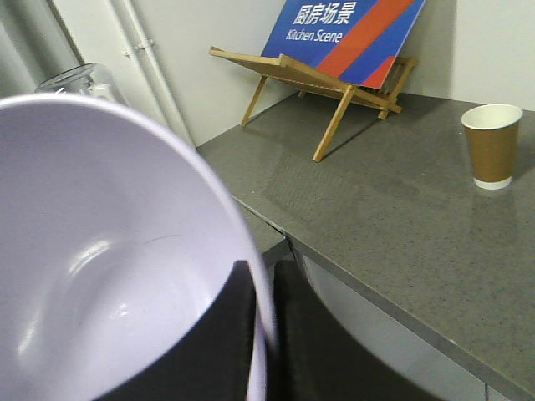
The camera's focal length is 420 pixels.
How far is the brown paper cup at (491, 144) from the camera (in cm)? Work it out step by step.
Physical size ≈ 14.7 cm
Opposite edges: (491, 104), (491, 189)
Size in pixels = 189 - 104 = 85 px
Depth = focal length · physical size / size in pixels = 420 · 14.7 / 85 = 72.6 cm
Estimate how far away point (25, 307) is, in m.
0.167
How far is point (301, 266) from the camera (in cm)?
86.4
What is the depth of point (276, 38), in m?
1.329
